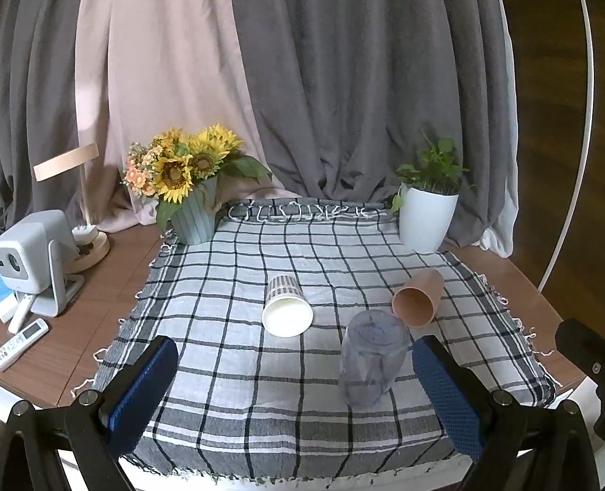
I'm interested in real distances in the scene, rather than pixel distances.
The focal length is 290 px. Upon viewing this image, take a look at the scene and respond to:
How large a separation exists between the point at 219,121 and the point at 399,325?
2.049 ft

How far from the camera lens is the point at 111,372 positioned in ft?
1.05

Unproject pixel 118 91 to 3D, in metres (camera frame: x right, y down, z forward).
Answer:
(-0.468, -0.403, 0.538)

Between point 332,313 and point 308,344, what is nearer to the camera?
point 308,344

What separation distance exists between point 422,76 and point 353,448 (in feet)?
2.44

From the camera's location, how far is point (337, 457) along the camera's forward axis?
0.861 feet

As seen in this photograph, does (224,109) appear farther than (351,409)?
Yes

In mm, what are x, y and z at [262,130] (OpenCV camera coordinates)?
(-106, -315, 726)

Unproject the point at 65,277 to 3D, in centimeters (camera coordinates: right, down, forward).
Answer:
(-56.6, 7.0, 50.3)

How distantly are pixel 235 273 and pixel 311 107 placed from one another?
43.1 centimetres

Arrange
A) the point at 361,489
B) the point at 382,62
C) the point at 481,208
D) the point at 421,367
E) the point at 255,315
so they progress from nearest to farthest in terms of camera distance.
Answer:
the point at 421,367, the point at 361,489, the point at 255,315, the point at 382,62, the point at 481,208

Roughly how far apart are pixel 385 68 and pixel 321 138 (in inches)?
9.63

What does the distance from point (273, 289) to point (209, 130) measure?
1.412ft

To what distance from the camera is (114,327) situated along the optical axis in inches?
16.05

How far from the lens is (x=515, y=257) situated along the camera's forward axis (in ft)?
1.99

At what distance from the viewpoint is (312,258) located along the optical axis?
2.006 ft

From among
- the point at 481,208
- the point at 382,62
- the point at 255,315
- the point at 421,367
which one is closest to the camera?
the point at 421,367

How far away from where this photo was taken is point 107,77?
0.54 meters

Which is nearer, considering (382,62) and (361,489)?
(361,489)

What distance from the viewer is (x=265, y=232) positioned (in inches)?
28.17

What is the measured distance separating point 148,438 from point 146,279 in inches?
14.21

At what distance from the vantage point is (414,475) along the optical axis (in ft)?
0.97

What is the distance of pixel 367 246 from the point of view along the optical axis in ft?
2.17
